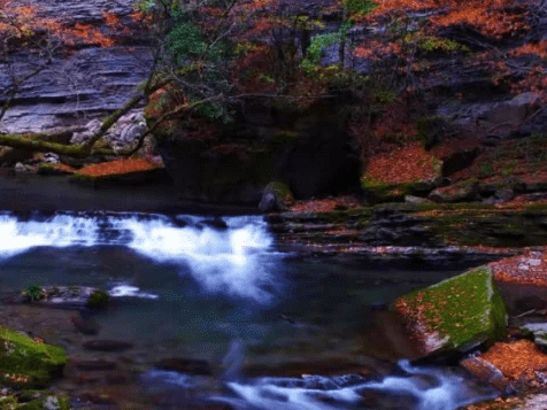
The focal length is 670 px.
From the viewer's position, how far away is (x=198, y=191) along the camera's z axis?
17864 millimetres

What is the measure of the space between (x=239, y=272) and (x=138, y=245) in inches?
103

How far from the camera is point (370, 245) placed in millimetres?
13411

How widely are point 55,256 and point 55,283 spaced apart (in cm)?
193

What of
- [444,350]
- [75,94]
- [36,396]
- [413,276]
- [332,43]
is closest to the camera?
[36,396]

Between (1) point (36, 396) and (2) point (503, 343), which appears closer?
(1) point (36, 396)

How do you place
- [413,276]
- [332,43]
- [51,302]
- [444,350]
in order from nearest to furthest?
[444,350], [51,302], [413,276], [332,43]

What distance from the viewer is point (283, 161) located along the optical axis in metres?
17.0

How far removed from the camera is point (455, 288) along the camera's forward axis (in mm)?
8960

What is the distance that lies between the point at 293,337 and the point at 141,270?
4000 mm

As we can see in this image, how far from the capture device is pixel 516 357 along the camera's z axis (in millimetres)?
7974

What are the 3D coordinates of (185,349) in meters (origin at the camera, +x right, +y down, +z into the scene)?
(-1.13, 1.84, 8.43)

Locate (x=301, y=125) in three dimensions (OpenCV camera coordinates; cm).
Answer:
(62, -195, 1680)

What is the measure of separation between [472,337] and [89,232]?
28.3 ft

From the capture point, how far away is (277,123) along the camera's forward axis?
16935 mm

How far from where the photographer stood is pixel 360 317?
9841 mm

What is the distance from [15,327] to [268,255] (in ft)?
19.8

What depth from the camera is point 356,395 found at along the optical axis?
7497 millimetres

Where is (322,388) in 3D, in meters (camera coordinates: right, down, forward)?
(0.50, 2.03, 7.58)

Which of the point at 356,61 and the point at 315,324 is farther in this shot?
the point at 356,61

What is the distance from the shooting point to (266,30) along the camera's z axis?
1644 centimetres

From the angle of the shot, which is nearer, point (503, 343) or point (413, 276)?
point (503, 343)

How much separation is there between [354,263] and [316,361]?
4.56 m
